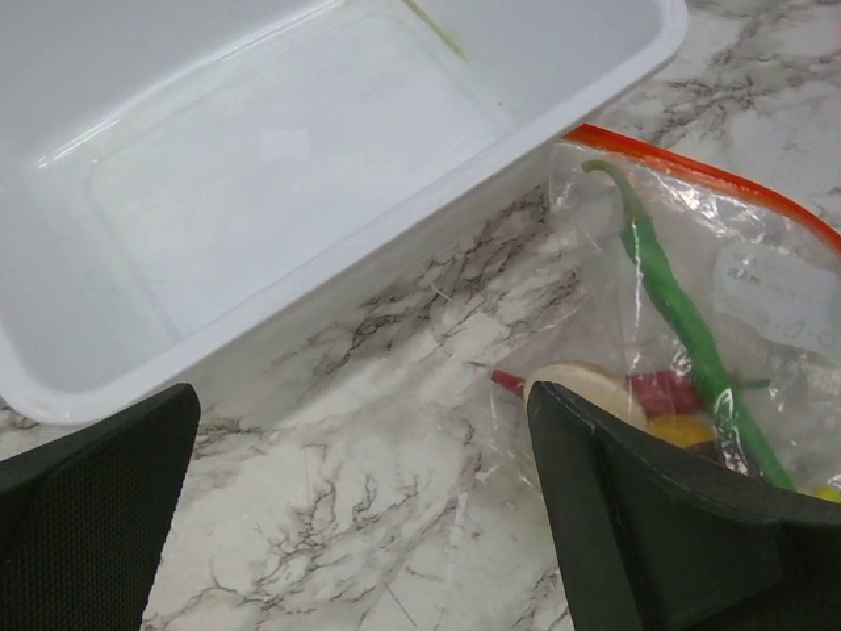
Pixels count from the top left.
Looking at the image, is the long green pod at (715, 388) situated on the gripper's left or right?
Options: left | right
right
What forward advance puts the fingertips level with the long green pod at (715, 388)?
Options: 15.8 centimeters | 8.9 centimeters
8.9 centimeters
